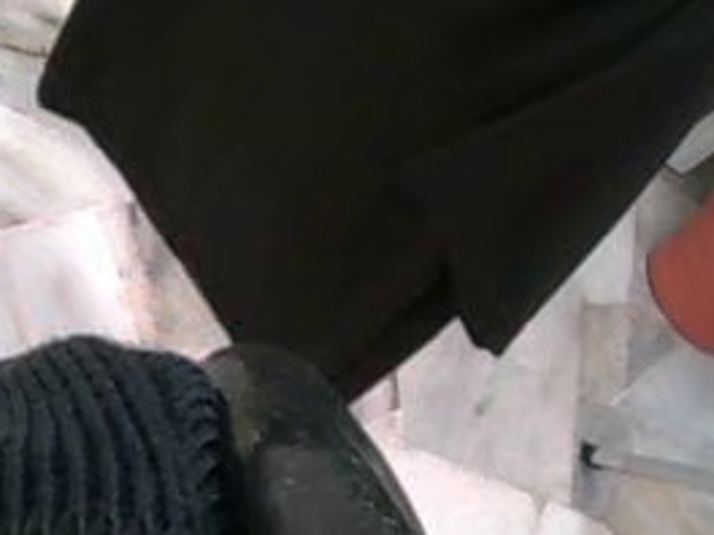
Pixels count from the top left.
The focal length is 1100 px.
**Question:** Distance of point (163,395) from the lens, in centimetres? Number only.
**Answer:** 7.4

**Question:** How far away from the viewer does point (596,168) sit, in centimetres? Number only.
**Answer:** 55.6

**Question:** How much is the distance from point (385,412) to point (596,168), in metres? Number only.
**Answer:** 0.669

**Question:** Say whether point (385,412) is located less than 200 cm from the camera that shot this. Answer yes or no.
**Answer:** yes

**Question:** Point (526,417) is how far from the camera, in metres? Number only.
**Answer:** 1.306

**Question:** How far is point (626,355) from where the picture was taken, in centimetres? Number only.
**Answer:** 147.4

